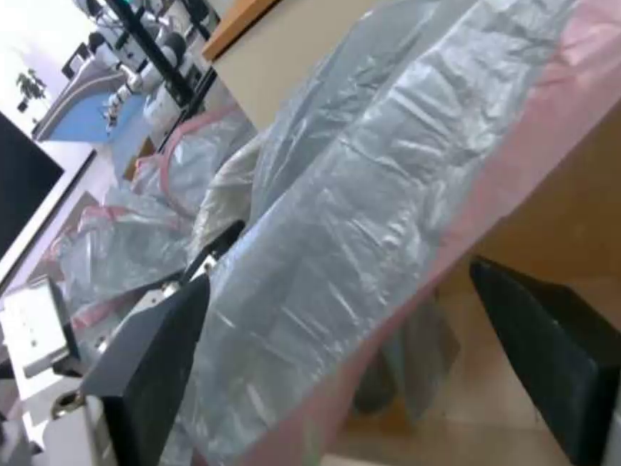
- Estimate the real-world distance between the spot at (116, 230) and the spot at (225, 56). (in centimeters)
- approx 43.0 cm
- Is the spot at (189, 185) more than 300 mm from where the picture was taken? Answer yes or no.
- Yes.
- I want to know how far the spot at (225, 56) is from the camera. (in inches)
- Maybe 19.7 in.
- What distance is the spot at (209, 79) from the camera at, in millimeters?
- Roughly 2427 mm.
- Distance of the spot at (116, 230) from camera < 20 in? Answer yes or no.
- No.
